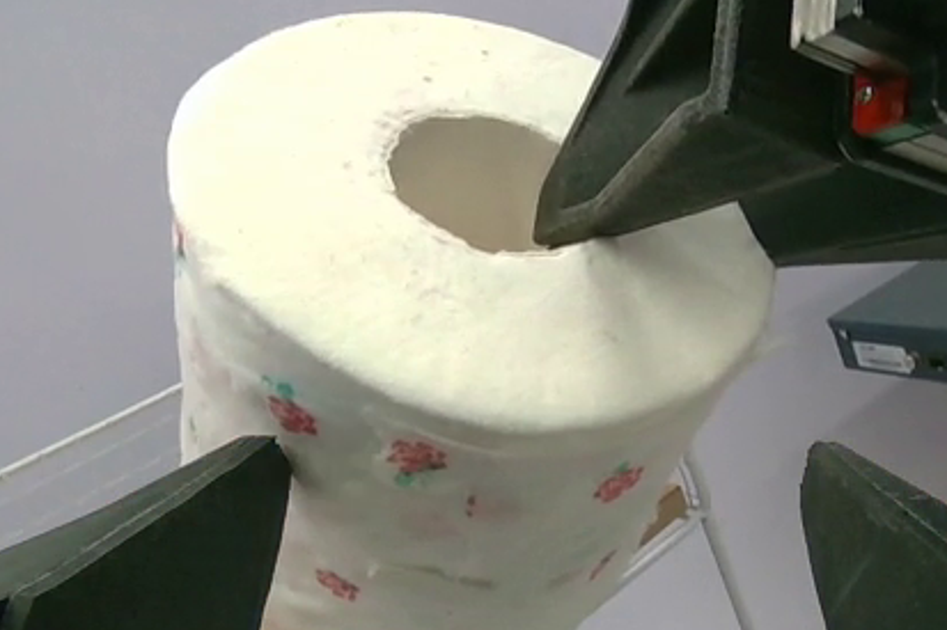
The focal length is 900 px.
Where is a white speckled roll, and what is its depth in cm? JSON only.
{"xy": [484, 402], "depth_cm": 13.2}
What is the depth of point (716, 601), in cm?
75.5
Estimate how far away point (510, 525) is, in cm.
15.4
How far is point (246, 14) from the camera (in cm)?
59.1
